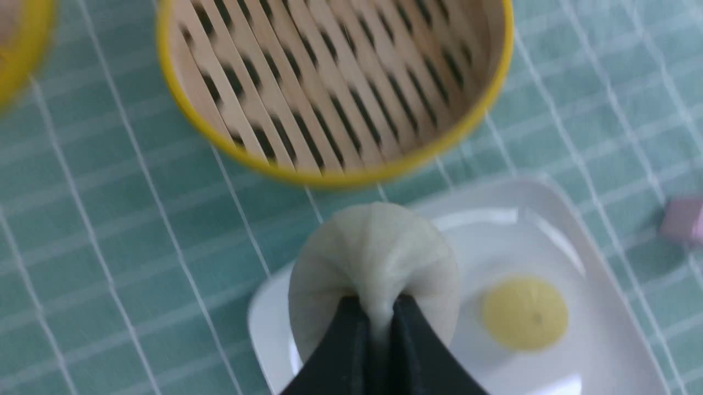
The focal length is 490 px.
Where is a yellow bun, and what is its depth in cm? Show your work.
Position in the image: (525, 311)
Opposite edges: (483, 313), (568, 313)
Size in the image = 568 − 483 = 85 px
True size ≈ 5.5 cm
Distance = focal length × true size ÷ size in the image = 490 × 5.5 ÷ 85 = 31.7 cm
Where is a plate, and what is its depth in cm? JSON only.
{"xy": [508, 223], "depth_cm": 35.2}
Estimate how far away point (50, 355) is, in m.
0.33
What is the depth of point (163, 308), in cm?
33.5
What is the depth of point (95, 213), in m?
0.34
